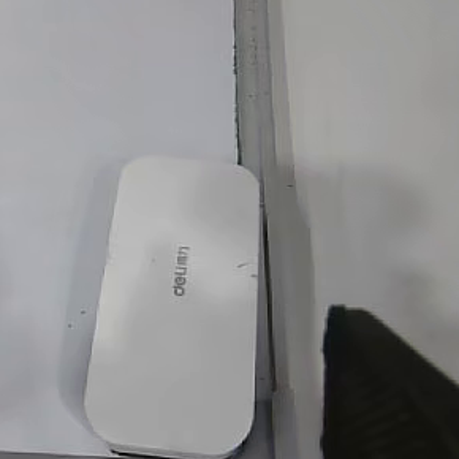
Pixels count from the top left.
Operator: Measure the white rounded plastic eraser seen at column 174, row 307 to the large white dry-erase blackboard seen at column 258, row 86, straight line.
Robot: 17 centimeters
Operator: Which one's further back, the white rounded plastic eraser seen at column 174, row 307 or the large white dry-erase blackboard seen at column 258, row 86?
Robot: the large white dry-erase blackboard
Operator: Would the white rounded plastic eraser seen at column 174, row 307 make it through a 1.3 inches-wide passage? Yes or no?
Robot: no
